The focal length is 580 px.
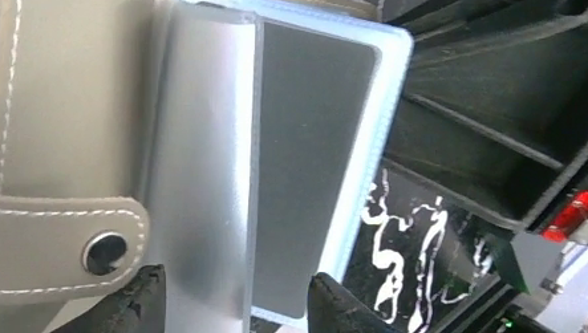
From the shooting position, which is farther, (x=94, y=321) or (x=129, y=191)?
(x=129, y=191)

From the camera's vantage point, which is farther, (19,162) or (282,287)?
(282,287)

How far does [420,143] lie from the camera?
176 mm

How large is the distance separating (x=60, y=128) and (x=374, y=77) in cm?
7.3

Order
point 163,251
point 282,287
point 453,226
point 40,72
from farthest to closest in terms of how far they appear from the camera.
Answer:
point 453,226 → point 282,287 → point 163,251 → point 40,72

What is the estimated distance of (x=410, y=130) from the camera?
0.566 ft

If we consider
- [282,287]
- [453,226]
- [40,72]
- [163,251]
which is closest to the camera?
[40,72]

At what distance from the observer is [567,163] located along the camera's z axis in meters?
0.16

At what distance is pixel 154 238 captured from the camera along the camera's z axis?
142mm

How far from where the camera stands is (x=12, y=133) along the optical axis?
0.377 feet

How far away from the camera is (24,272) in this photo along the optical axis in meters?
0.11

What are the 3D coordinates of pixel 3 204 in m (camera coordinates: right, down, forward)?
(-0.054, 0.007, 0.101)

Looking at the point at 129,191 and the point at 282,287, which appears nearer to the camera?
the point at 129,191

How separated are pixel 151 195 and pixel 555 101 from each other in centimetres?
11.2

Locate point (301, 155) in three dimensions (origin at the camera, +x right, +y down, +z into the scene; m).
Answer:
(0.002, -0.003, 0.150)

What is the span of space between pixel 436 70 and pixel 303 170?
4.6 cm

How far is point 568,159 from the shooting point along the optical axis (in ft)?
0.53

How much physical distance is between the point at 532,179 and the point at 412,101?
4.3cm

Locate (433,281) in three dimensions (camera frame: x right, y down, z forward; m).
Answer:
(0.088, 0.074, 0.371)

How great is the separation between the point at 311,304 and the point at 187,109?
5.8cm

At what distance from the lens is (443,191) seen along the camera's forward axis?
175mm

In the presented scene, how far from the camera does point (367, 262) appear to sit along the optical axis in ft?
0.99

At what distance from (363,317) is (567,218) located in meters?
0.09
